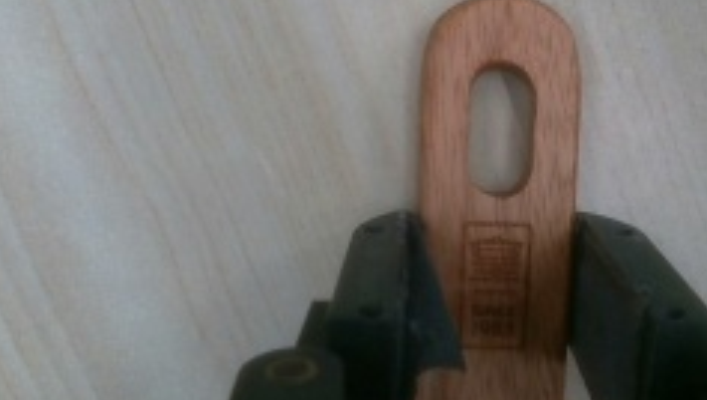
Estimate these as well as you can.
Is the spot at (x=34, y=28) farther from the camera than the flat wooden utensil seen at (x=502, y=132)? Yep.
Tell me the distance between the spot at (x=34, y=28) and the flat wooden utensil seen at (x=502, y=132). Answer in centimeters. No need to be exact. About 8 cm.
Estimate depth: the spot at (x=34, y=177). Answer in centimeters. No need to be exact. About 12 cm.
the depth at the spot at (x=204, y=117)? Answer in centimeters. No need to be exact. About 11 cm.
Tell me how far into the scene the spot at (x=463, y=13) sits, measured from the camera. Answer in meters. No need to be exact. About 0.09 m.
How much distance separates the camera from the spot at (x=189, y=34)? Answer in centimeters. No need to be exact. About 11 cm.
